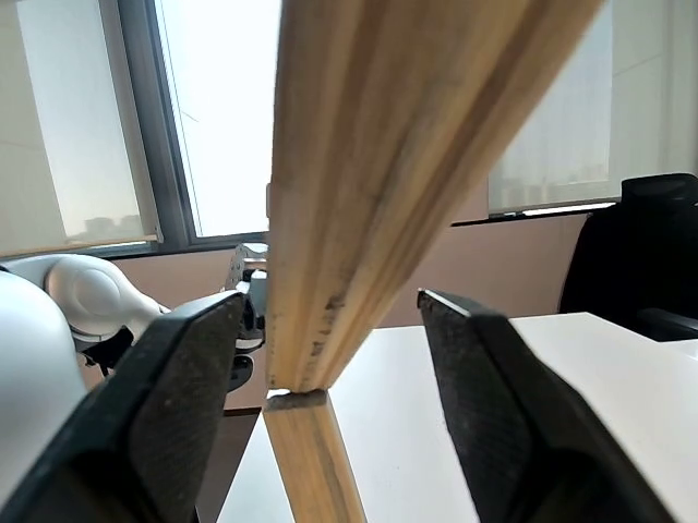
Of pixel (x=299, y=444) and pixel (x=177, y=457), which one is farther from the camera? Pixel (x=299, y=444).
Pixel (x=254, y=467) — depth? 45.1cm.
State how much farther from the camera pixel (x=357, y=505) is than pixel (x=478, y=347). 6.6cm.
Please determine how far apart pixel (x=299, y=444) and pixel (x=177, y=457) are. 7.1cm.
